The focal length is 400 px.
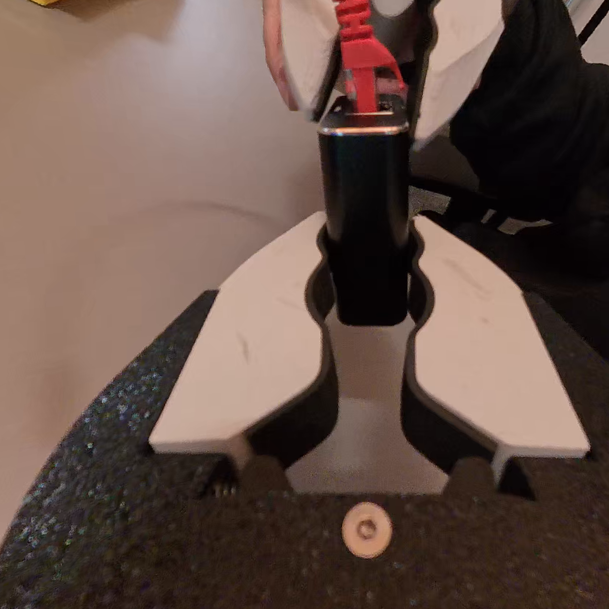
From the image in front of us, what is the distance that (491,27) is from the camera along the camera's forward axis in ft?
0.363

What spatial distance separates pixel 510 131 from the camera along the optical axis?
0.264 meters

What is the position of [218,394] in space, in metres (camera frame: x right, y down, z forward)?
(-0.014, 0.015, 0.076)

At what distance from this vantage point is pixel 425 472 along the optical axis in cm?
21.2

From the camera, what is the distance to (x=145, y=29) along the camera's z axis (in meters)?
0.341

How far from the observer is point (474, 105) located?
0.852 feet

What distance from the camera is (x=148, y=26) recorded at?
0.345 m

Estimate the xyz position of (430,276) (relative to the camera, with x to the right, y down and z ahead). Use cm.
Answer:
(3.1, -0.7, 9.4)

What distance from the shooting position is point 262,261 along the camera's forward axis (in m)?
0.105

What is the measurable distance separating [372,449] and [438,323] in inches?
5.78

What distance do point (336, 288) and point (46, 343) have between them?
14.8cm

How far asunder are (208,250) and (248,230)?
0.096 ft

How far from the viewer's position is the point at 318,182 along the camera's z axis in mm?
303

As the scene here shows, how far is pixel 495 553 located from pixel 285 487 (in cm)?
2.9

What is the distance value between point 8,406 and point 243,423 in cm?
15.7

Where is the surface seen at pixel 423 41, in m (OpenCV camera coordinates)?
(0.039, -0.086, 0.117)

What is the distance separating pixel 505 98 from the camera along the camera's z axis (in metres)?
0.245

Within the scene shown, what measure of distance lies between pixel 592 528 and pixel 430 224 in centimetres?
8.0
